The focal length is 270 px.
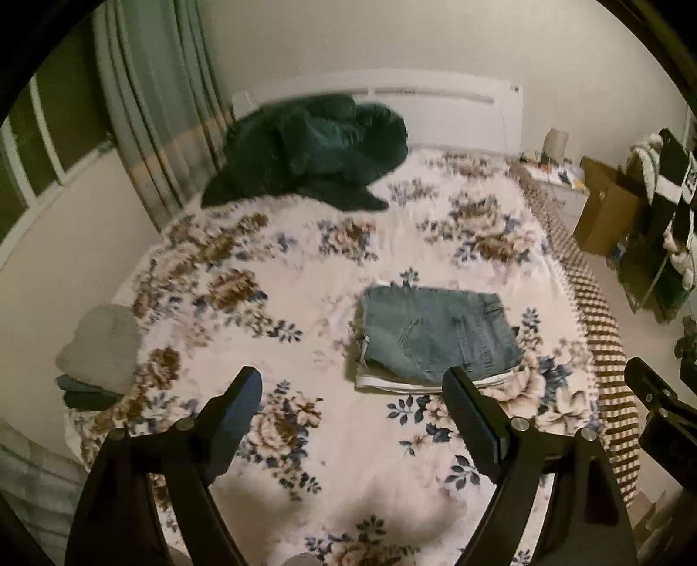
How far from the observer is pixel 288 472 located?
41.6 centimetres

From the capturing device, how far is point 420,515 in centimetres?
34.3

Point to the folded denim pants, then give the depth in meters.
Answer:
(440,335), 0.505 meters

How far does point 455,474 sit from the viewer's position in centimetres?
37.9

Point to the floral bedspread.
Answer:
[270, 270]

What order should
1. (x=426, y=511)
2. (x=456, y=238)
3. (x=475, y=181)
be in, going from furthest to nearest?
(x=475, y=181) → (x=456, y=238) → (x=426, y=511)

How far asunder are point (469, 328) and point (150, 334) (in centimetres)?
87.1

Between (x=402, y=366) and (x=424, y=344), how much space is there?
0.233ft

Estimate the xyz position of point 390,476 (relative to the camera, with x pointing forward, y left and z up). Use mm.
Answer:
(398, -73, -329)

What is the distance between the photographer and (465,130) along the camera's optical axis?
126.9 cm

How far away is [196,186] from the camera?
1369 mm

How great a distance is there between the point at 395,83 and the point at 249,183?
103.4cm

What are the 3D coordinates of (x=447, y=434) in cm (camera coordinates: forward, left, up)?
(43.2, -18.4, -26.7)

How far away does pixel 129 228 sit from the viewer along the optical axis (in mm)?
1023

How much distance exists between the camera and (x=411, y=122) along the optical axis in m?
1.32

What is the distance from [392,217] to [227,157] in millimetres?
1382

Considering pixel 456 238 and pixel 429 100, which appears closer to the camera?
pixel 456 238

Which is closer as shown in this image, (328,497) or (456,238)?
(328,497)

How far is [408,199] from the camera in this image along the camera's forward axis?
95.3 centimetres
